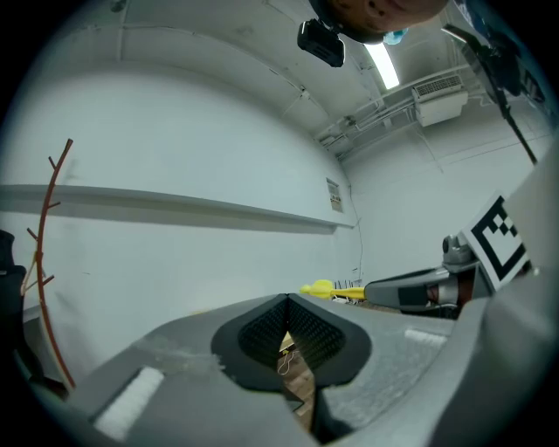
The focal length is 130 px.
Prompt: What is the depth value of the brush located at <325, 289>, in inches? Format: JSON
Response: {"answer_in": 7.4}

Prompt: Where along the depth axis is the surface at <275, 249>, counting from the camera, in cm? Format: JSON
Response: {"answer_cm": 123.6}

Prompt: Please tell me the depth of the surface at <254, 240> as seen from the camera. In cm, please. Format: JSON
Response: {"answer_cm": 111.4}

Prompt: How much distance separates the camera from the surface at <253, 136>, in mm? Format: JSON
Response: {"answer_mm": 1131}

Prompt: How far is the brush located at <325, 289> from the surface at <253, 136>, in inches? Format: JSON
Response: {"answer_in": 55.1}

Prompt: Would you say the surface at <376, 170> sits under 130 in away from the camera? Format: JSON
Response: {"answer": true}

